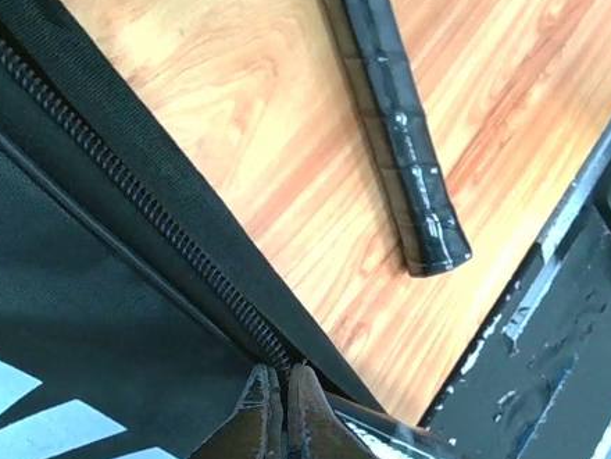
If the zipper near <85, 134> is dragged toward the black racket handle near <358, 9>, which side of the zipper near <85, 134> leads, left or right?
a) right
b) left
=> a)
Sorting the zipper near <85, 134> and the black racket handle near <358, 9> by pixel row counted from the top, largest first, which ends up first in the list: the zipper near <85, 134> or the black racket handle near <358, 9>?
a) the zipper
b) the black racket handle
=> a)
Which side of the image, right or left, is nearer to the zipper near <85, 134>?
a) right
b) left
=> b)
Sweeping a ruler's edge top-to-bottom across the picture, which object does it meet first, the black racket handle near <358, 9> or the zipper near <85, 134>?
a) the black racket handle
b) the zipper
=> a)
